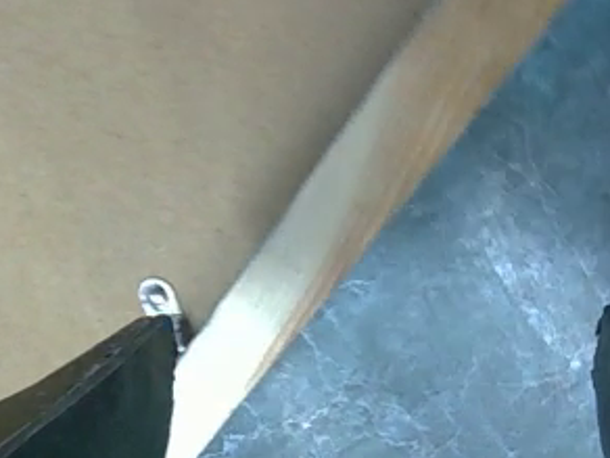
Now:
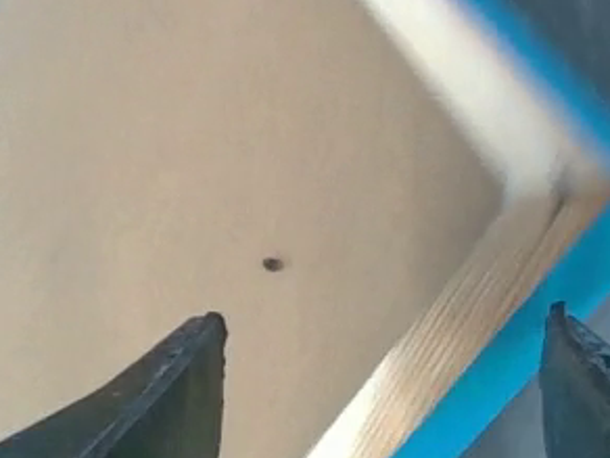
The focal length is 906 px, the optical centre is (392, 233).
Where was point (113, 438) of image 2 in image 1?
on the gripper
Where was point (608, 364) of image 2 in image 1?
on the gripper
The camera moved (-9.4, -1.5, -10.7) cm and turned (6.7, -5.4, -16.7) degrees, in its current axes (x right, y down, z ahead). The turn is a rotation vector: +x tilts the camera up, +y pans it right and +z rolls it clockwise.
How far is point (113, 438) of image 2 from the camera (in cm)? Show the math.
Match in image 1: it moves with the camera, so can't triangulate
Depth ≈ 9.1 cm
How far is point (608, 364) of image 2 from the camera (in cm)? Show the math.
Match in image 1: it moves with the camera, so can't triangulate
Depth ≈ 11.5 cm
